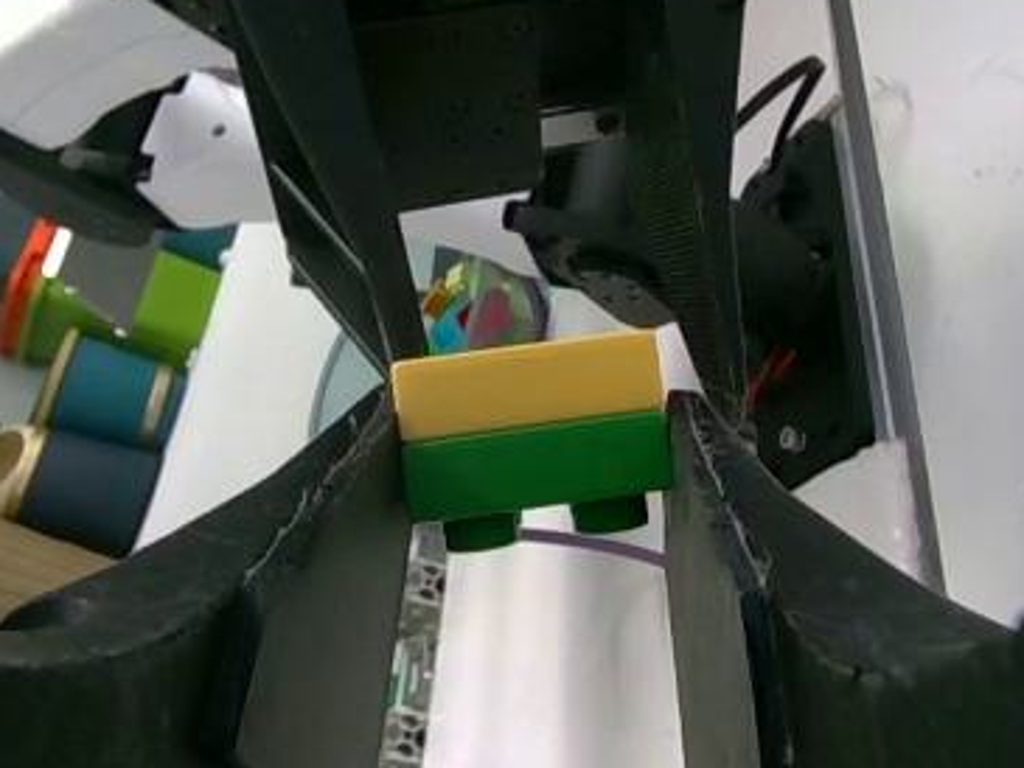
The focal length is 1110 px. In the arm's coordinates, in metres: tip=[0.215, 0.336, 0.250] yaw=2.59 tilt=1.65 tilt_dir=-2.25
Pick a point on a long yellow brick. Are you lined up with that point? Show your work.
Long yellow brick: pixel (573, 376)
Where the gripper would land if lowered vertically: right of the picture
Offset right in the picture ≈ 0.015 m (measured parallel to the ground, though from here the point appears left of the landing spot)
Offset up in the picture ≈ -0.009 m
Picture right, in the arm's axes = (cos(yaw), sin(yaw)) = (cos(2.59), sin(2.59)) = (-0.852, 0.524)
Picture up, in the arm's axes = (-sin(yaw), cos(yaw)) = (-0.524, -0.852)
Move = offset right * picture right + offset up * picture up = 0.015 * (-0.852, 0.524) + (-0.009) * (-0.524, -0.852) = (-0.008, 0.016) m
Goal = tip + move = (0.215, 0.336) + (-0.008, 0.016) = (0.207, 0.352) m
Distance to move = sqrt((-0.008)^2 + 0.016^2) = 0.018 m
Lined up (within 0.02 m)? 0.018 < 0.02, so yes
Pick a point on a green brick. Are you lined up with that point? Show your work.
Green brick: pixel (573, 461)
Where the gripper would land if lowered vertically: right of the picture
Offset right in the picture ≈ 0.009 m (measured parallel to the ground, though from here the point appears left of the landing spot)
Offset up in the picture ≈ -0.016 m
Picture right, in the arm's axes = (cos(yaw), sin(yaw)) = (cos(2.59), sin(2.59)) = (-0.852, 0.524)
Picture up, in the arm's axes = (-sin(yaw), cos(yaw)) = (-0.524, -0.852)
Move = offset right * picture right + offset up * picture up = 0.009 * (-0.852, 0.524) + (-0.016) * (-0.524, -0.852) = (0.001, 0.018) m
Goal = tip + move = (0.215, 0.336) + (0.001, 0.018) = (0.216, 0.354) m
Distance to move = sqrt(0.001^2 + 0.018^2) = 0.018 m
Lined up (within 0.02 m)? 0.018 < 0.02, so yes
